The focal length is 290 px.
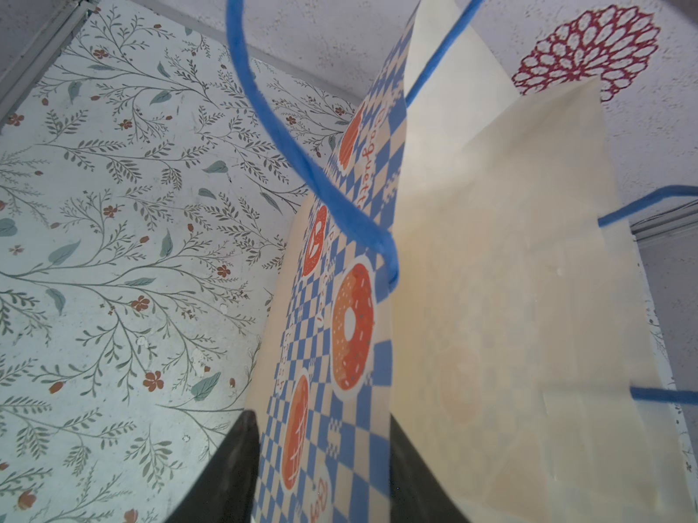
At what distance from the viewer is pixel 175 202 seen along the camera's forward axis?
1.095 feet

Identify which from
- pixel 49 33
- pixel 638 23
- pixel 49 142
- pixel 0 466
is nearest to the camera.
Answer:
pixel 0 466

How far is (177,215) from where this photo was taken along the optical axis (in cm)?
33.0

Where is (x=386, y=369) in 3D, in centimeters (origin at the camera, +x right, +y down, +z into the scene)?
(1.0, 2.8, 8.3)

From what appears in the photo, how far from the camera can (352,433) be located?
0.305 feet

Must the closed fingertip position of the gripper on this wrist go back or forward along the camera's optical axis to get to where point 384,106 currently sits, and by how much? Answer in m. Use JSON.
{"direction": "forward", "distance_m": 0.041}

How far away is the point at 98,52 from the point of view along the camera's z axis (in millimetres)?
350

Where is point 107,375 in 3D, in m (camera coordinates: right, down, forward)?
(-0.233, 0.103, 0.259)

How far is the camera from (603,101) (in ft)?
1.737

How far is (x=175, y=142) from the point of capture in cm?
35.6

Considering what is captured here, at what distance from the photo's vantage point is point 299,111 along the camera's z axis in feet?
1.496

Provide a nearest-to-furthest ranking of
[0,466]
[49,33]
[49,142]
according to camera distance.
[0,466] → [49,142] → [49,33]

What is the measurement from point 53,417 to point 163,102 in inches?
14.03

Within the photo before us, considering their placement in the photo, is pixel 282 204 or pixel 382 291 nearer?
pixel 382 291

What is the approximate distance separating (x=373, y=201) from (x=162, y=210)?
0.313m

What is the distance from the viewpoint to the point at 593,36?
449mm

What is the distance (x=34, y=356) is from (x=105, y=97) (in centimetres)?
29.4

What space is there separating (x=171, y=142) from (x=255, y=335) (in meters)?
0.255

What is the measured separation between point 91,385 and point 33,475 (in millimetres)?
72

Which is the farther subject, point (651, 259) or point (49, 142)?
point (651, 259)

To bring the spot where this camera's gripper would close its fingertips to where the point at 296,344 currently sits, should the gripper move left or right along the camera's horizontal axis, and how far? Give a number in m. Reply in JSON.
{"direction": "left", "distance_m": 0.024}

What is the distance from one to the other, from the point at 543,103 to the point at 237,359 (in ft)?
1.089

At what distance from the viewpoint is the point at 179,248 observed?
12.61 inches

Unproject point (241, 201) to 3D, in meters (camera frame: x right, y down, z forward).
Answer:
(-0.143, -0.073, 0.370)

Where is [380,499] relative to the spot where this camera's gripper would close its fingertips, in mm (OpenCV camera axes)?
(18, 2, -23)

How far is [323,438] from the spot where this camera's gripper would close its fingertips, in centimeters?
2.5

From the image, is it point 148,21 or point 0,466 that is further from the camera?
point 148,21
